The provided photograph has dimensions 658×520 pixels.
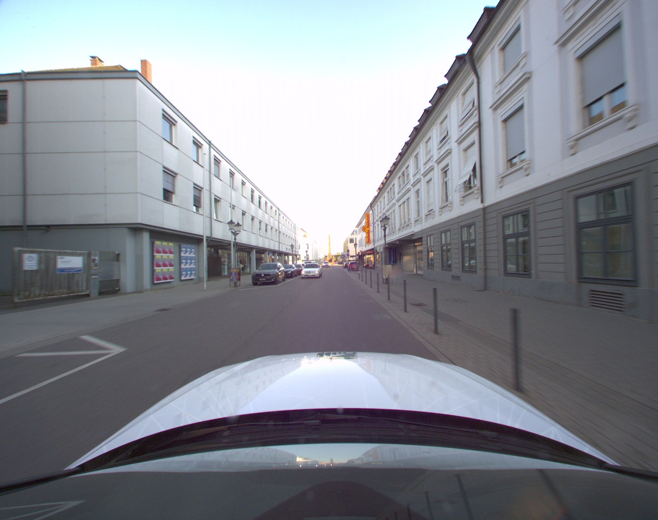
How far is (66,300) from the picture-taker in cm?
1042

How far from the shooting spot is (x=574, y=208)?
715 centimetres

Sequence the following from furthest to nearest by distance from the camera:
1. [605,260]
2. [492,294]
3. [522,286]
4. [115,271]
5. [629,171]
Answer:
[115,271] > [492,294] > [522,286] > [605,260] > [629,171]

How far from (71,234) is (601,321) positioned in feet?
70.4

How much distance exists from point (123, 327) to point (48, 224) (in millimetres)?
12146

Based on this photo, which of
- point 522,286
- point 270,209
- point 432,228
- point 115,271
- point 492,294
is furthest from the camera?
point 270,209

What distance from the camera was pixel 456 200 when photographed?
549 inches

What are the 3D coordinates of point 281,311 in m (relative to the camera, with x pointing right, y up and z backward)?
(-1.57, -1.58, -7.42)

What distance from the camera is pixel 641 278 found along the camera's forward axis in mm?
5629

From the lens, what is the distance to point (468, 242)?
1277 centimetres

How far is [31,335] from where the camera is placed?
18.7ft

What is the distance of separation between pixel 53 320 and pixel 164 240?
975 centimetres

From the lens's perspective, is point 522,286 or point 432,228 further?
point 432,228

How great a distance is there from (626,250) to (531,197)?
3.35m

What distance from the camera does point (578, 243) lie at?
23.2ft

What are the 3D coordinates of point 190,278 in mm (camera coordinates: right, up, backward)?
(-10802, -1476, -18618)

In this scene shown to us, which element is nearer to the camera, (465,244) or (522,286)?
(522,286)

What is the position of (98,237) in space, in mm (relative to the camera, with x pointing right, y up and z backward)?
(-12424, 1109, -13029)

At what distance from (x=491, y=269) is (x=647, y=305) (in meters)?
5.55

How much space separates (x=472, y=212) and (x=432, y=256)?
642 cm

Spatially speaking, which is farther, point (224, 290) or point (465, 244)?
point (224, 290)

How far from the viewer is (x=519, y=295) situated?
9.28m

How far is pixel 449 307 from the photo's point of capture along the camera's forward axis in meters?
7.82
